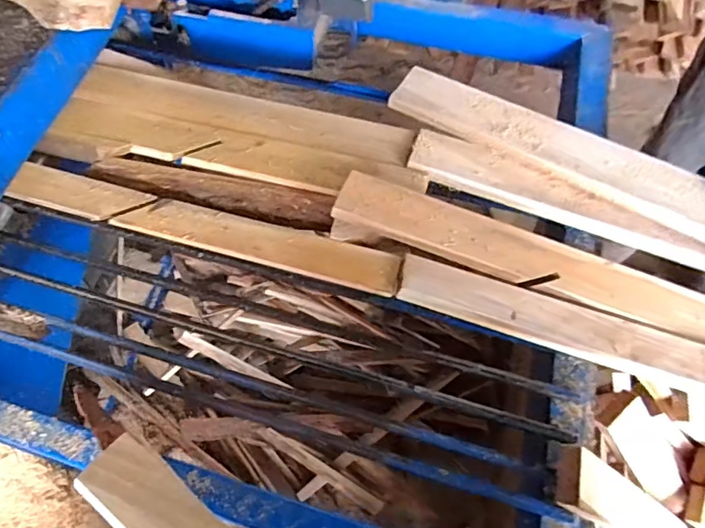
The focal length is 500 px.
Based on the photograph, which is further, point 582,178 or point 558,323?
point 582,178

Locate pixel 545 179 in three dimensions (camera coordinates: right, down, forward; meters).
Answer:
(0.234, -0.102, 0.699)

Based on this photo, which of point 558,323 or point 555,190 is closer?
point 558,323

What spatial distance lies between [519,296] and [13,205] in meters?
0.648

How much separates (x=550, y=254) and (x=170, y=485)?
0.484 metres

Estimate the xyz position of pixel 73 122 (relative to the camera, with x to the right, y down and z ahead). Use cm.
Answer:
(-39.4, -20.0, 66.8)

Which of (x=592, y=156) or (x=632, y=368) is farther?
(x=592, y=156)

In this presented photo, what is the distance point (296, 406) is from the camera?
1290mm

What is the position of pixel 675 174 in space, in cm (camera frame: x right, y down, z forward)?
(36.7, -9.9, 67.5)

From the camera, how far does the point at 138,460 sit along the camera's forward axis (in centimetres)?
42.1

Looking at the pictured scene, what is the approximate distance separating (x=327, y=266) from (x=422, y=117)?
269mm

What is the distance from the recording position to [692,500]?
0.789 meters

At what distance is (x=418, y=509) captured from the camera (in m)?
1.267

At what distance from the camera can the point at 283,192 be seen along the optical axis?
25.52 inches

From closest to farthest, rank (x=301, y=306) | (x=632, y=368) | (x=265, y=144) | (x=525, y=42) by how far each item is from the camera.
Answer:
(x=632, y=368) → (x=265, y=144) → (x=525, y=42) → (x=301, y=306)

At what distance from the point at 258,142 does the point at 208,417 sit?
0.830 meters

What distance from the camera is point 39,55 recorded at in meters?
0.576

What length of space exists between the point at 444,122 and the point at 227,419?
908 mm

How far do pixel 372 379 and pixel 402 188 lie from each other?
0.760 metres

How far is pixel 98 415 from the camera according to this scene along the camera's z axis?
46.2 cm

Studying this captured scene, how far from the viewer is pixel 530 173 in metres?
0.704

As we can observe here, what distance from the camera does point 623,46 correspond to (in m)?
1.834

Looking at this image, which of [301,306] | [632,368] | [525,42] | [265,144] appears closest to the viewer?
[632,368]
